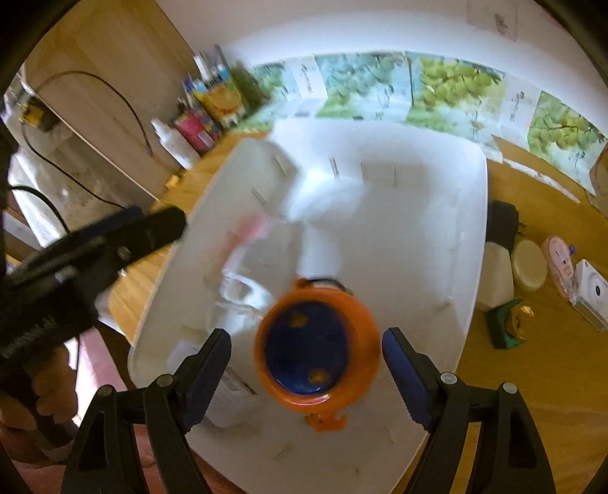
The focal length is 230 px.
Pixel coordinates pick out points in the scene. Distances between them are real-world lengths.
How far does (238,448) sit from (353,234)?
23.1 cm

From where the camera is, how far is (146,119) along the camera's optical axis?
0.994ft

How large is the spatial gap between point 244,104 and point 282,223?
0.325m

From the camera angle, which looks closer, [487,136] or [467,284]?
[467,284]

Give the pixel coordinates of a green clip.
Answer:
(507, 323)

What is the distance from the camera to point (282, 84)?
35.6 centimetres

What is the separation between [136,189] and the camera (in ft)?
1.294

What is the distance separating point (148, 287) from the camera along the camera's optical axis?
322mm

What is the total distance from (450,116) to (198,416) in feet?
1.438

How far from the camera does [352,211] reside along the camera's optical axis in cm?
25.0

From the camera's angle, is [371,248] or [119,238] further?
[371,248]

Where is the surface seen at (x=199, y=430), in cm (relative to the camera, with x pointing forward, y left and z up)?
(14.6, 8.9, -13.4)

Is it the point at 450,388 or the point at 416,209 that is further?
the point at 416,209

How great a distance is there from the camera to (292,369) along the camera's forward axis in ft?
0.395

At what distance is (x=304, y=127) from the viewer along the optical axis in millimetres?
217

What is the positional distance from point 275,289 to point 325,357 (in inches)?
4.83

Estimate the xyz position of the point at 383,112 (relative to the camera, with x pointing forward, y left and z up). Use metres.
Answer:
(0.299, -0.121, 0.247)

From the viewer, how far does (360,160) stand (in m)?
0.229
